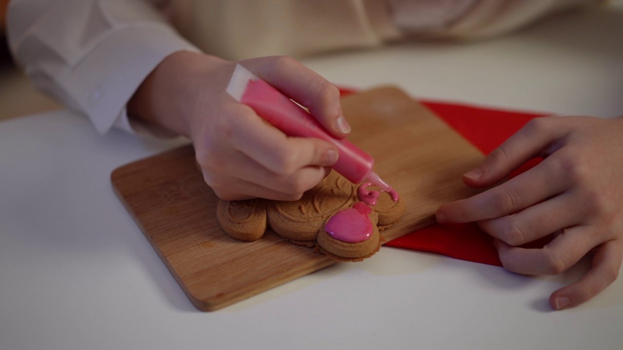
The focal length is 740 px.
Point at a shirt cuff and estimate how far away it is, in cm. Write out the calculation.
Position in the image: (119, 72)
Edge pixels: (82, 110), (167, 26)
Size in the image = sqrt((167 - 82)**2 + (110 - 26)**2) = 120 px
Real size ~ 9.1 cm
Depth = focal length * real size / size in the image = 740 * 9.1 / 120 = 56.1 cm
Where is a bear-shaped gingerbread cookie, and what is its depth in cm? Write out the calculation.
Position in the image: (320, 217)
Edge pixels: (218, 219), (400, 217)
Size in the image = sqrt((400 - 218)**2 + (219 - 217)**2) = 182 px
Real size ~ 11.6 cm
Depth = focal length * real size / size in the image = 740 * 11.6 / 182 = 47.2 cm
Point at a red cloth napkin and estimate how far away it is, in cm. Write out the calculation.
Position in the image: (486, 141)
Edge pixels: (454, 257), (486, 110)
Size in the image = sqrt((486 - 454)**2 + (257 - 110)**2) = 150 px
Real size ~ 11.9 cm
Depth = focal length * real size / size in the image = 740 * 11.9 / 150 = 58.7 cm
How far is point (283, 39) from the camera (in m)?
0.671
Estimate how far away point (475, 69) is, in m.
0.690
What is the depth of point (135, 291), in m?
0.458
